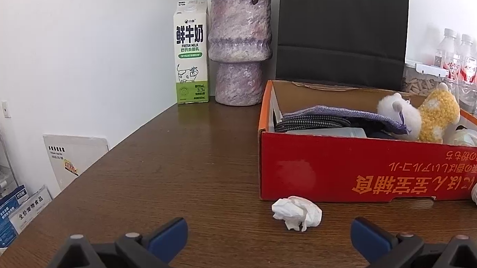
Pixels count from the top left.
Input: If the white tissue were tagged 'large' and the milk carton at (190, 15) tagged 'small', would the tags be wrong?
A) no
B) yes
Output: B
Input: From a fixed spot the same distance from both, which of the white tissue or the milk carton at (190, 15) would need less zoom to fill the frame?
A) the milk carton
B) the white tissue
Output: A
